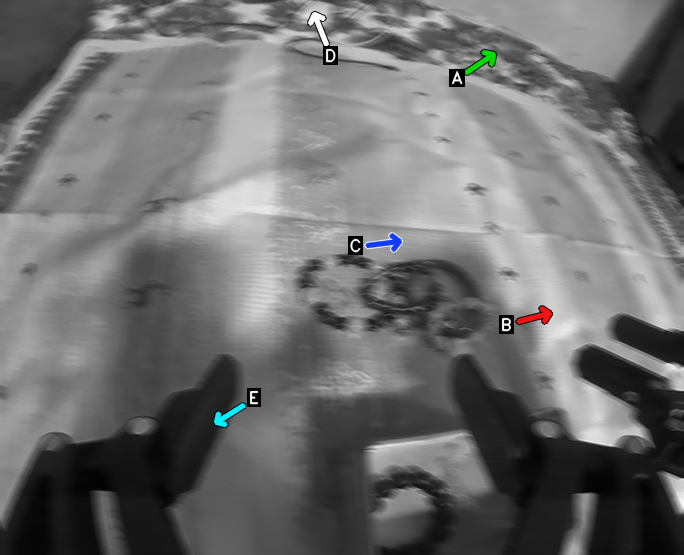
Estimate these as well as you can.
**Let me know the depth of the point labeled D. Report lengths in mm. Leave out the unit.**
574

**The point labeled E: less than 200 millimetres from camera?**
yes

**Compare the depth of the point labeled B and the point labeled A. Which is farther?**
point labeled A

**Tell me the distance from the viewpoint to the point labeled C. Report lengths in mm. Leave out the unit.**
309

